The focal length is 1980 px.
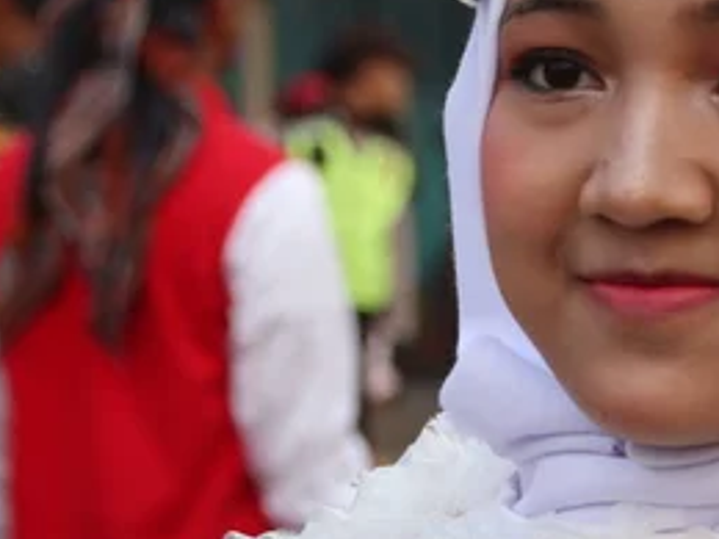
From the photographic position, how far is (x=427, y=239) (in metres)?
10.7

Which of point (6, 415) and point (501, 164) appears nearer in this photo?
point (501, 164)

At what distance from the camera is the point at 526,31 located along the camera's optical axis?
4.64 ft

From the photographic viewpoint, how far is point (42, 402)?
3.11 meters

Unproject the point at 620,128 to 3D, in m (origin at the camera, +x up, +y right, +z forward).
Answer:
(0.10, 0.18, 1.33)

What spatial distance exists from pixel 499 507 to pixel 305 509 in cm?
144

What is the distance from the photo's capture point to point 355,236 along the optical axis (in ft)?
23.3

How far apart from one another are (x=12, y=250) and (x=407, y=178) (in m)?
4.74

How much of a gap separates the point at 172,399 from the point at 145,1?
621 mm

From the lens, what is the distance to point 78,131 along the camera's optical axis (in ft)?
10.0

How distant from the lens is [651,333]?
4.39ft

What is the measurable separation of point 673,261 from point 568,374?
135 mm

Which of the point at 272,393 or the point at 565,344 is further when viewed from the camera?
the point at 272,393

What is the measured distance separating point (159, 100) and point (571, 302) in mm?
1763

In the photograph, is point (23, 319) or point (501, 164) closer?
point (501, 164)

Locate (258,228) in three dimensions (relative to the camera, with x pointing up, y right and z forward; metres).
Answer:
(0.06, -0.15, 3.00)

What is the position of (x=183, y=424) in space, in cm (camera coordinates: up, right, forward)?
(-23, -27, 302)

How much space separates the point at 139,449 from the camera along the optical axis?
3016mm

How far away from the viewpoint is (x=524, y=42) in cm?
142

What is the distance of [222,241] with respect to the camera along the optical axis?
2.99 meters

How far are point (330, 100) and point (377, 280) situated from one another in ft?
2.81
